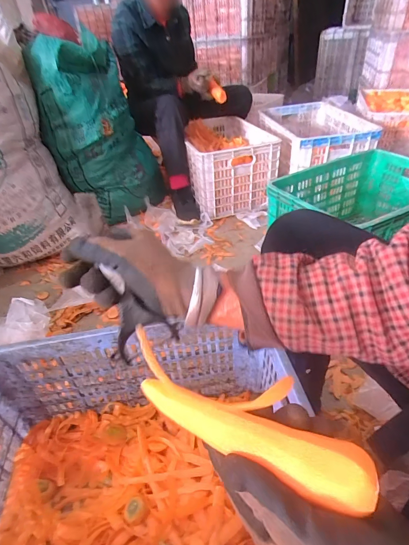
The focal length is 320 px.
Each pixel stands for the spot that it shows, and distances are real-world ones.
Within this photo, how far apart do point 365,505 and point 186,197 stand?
1.231 meters

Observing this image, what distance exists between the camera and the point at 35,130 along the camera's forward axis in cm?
108.7

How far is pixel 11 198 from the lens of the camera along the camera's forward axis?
1022 millimetres

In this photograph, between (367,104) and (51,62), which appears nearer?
(51,62)

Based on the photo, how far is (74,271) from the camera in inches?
12.53

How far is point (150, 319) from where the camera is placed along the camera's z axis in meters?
0.312

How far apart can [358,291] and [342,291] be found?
0.044 ft

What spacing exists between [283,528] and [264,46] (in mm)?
2694

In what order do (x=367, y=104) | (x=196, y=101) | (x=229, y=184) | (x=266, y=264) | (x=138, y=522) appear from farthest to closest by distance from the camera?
(x=367, y=104) > (x=196, y=101) > (x=229, y=184) > (x=138, y=522) > (x=266, y=264)

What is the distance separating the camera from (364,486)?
7.55 inches

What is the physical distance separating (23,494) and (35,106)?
1.101m

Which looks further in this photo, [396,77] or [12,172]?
[396,77]

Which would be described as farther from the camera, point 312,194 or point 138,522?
point 312,194

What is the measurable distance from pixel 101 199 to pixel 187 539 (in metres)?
1.147

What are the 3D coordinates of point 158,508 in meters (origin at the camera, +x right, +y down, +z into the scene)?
(-0.073, 0.373, 0.504)

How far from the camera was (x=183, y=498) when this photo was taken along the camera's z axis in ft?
1.663

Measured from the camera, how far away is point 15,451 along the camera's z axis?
0.592 m

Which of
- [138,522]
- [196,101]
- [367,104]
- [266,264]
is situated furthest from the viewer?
[367,104]

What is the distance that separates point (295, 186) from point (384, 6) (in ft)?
5.003

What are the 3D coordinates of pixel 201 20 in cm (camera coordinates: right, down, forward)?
(-2.3, -176.9, 224.0)

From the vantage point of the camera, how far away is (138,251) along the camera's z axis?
0.299 m

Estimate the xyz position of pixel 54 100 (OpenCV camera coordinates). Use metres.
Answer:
(-0.506, -0.577, 1.071)

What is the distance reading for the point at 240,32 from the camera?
220.0 cm
